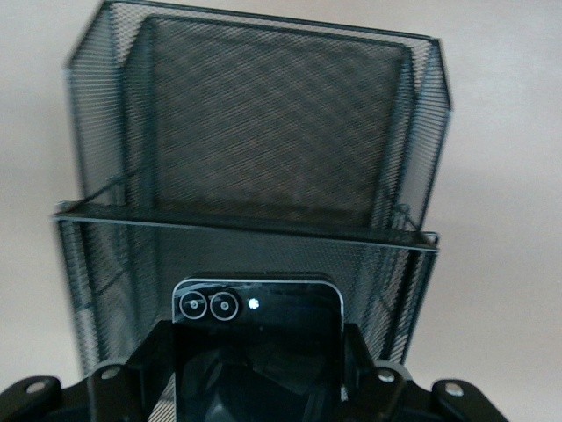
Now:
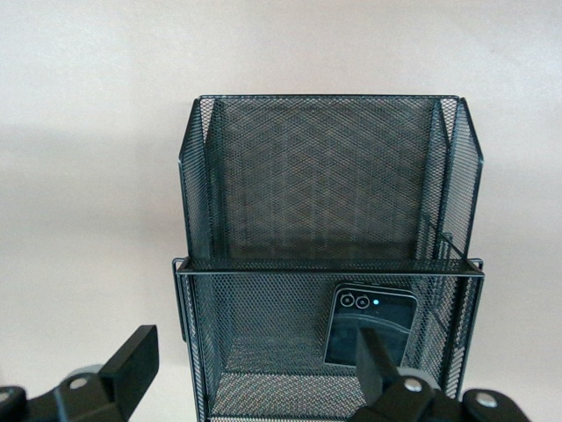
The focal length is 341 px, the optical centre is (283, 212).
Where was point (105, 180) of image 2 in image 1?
[3, 106]
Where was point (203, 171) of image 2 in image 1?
[113, 98]
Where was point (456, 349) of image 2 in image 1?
[398, 336]
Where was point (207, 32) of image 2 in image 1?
out of view
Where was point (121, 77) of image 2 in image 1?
out of view
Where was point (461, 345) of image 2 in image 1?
[405, 331]
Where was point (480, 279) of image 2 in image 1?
[433, 254]
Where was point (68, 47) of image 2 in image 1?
out of view
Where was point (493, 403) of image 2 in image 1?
on the gripper
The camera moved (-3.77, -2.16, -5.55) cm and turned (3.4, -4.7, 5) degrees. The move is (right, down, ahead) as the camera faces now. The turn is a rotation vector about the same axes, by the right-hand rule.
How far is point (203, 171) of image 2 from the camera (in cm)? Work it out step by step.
Same point in image 1: (113, 98)
Lens distortion: small
With the camera's turn undone = (113, 98) rotated by (-3.4, 4.7, -5) degrees = (141, 137)
Parallax in x = 141 − 203 = -62 px
Pixels from centre = 141 − 283 = -142 px
Depth = (focal length × move right − pixels from centre × move ahead) ÷ parallax = (341 × (-3.77) − (-142) × (-5.55)) ÷ (-62) = (-1285.57 − 788.1) ÷ (-62) = -2073.67 ÷ (-62) = 33.4 cm
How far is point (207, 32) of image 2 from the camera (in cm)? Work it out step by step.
Same point in image 1: out of view, so can't triangulate
Depth by eye ≈ 35.9 cm
